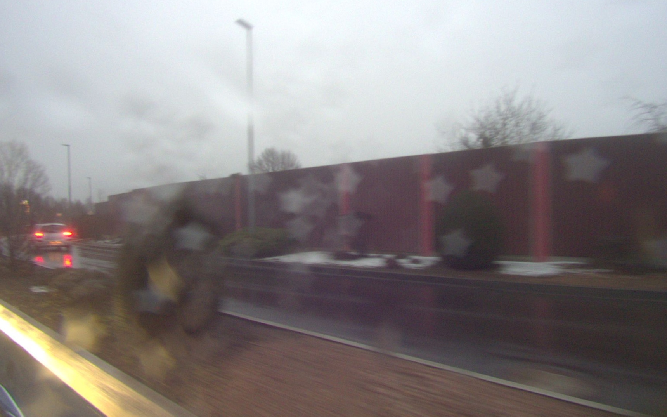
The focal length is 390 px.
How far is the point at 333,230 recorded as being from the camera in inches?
534

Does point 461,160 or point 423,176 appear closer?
point 461,160

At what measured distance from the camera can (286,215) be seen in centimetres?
1511

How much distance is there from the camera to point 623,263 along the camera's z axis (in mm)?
7611

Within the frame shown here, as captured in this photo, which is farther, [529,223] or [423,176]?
[423,176]

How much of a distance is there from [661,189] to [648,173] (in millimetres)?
433

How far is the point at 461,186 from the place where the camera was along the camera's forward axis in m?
10.9

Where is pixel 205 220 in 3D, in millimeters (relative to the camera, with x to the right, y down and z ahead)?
(-1519, 138, 4547)

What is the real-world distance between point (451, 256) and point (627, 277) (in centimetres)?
321

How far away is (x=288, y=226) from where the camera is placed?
49.2 ft

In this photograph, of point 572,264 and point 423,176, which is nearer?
point 572,264

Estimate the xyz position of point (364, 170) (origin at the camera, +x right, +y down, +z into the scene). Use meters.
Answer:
(1.02, -1.21, 12.82)

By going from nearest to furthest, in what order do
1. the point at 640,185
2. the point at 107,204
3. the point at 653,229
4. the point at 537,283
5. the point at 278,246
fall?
the point at 537,283 → the point at 653,229 → the point at 640,185 → the point at 278,246 → the point at 107,204

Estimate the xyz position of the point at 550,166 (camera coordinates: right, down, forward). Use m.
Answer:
(5.31, -0.99, 9.65)

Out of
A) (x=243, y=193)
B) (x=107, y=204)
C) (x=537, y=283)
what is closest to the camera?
(x=537, y=283)

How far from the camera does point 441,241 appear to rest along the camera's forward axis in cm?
1117

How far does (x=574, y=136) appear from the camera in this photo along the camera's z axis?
9417 mm

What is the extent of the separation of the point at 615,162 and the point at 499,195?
2.53 meters

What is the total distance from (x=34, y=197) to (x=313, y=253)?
809 centimetres

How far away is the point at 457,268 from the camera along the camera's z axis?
9.04 m

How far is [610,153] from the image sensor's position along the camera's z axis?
9170 millimetres

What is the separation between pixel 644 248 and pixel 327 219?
871 centimetres

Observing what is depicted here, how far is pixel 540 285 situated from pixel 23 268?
11.6 metres
